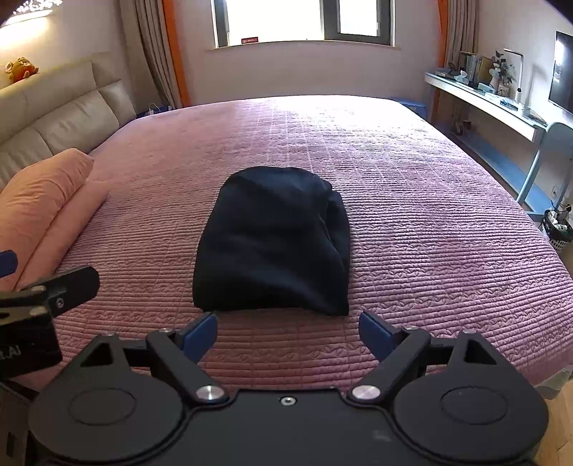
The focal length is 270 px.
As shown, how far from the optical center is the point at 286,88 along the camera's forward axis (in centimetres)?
186.3

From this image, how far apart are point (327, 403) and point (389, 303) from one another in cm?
40.5

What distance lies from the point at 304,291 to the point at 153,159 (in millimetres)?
849

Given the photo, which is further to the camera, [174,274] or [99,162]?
[99,162]

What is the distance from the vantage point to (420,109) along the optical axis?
1.698m

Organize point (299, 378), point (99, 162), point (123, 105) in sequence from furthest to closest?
1. point (123, 105)
2. point (99, 162)
3. point (299, 378)

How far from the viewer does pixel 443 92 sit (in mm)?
1624

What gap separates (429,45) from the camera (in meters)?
1.452

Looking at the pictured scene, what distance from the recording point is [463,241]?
0.522m

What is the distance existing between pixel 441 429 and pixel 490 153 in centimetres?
219.5

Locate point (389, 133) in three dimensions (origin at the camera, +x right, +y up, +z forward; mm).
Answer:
(388, 475, 930)

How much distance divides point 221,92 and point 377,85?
128.6cm

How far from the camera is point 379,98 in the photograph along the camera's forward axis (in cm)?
184.3

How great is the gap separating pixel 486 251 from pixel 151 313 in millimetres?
715

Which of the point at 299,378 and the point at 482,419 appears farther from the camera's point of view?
the point at 299,378

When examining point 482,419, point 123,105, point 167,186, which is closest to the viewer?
point 482,419

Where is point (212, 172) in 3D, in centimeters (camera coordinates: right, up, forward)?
(-23.9, 24.9, 76.5)

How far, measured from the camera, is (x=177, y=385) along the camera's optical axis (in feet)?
0.205

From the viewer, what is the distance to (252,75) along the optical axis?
1.794m

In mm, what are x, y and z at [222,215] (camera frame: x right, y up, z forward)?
(-133, 74, 506)

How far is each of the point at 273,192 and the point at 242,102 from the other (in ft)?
3.929

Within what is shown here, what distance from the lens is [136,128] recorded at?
1.284m

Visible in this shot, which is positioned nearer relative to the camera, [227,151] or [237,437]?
[237,437]
